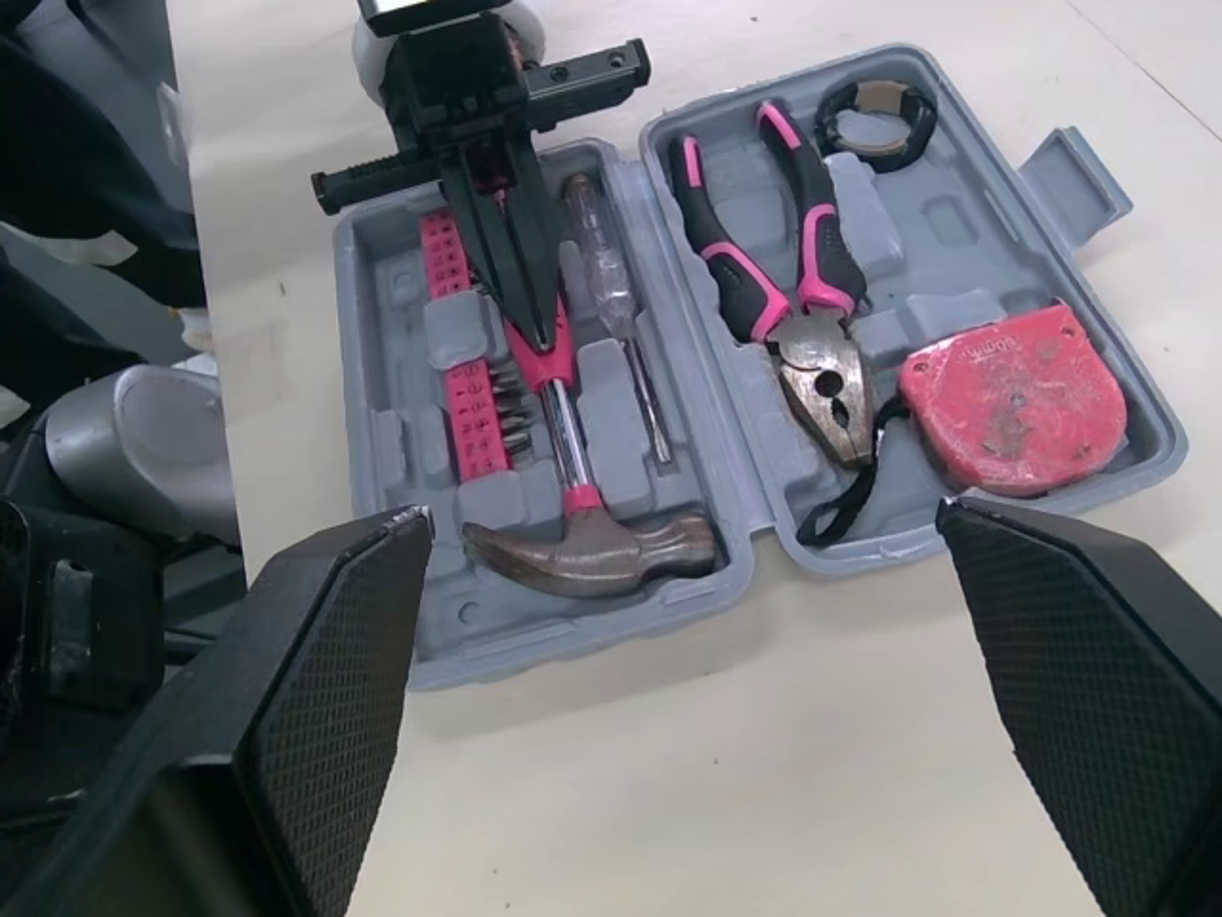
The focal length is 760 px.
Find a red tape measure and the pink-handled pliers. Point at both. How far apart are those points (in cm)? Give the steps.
Red tape measure: pixel (1007, 404), depth ≈ 23.1 cm
Pink-handled pliers: pixel (802, 289), depth ≈ 25.5 cm
Gap in the image plane ≈ 7.0 cm
Depth gap = 25.5 − 23.1 = 2.4 cm
Straight-line distance = √(gap in the image plane² + depth gap²) = √(7.0² + 2.4²) = 7.4 cm
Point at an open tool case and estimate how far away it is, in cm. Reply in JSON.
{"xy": [392, 461], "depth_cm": 25.8}
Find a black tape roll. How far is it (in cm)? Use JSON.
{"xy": [873, 117], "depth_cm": 30.1}
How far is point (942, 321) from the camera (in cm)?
25.0
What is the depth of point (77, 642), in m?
0.293
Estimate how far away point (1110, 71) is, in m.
0.315
